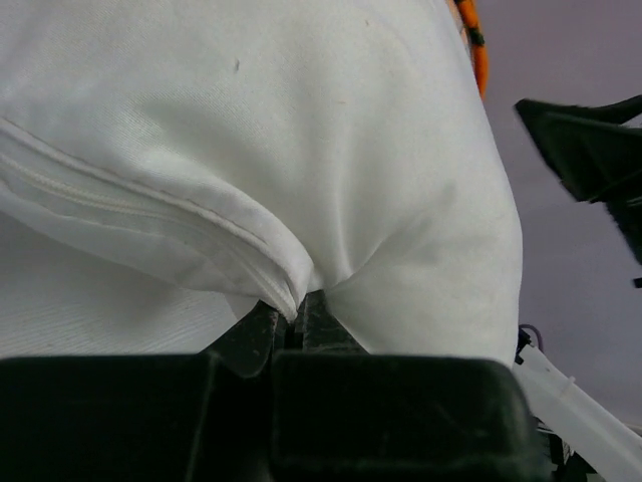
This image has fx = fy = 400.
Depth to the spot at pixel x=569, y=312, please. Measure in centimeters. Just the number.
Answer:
72.7
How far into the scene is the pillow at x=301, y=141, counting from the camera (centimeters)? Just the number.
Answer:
13.0
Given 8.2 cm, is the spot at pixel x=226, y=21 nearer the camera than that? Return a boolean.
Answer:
False
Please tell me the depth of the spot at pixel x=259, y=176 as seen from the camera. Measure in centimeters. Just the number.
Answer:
12.3
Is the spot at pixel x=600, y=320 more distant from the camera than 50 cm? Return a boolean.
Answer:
True
